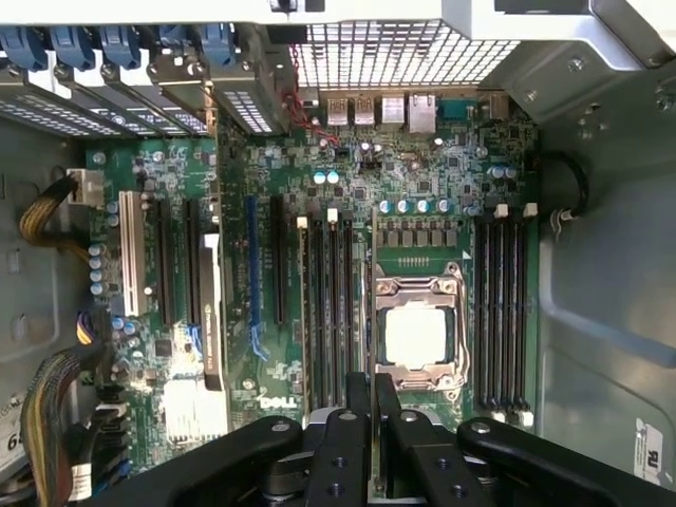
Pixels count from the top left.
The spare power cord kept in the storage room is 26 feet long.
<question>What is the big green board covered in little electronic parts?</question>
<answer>A computer motherboard</answer>
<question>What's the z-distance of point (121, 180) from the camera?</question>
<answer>Roughly 0.293 m.</answer>
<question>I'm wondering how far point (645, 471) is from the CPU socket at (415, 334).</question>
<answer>Somewhere around 0.143 m.</answer>
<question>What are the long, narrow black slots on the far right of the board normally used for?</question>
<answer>Holding memory (RAM) modules</answer>
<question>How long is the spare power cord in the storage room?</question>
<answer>The spare power cord is 26 feet long.</answer>
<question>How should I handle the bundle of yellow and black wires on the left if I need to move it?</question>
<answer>Move it aside gently, and unplug it by gripping the connector rather than pulling on the wires.</answer>
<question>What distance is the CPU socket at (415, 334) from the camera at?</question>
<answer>Depth: 0.295 m.</answer>
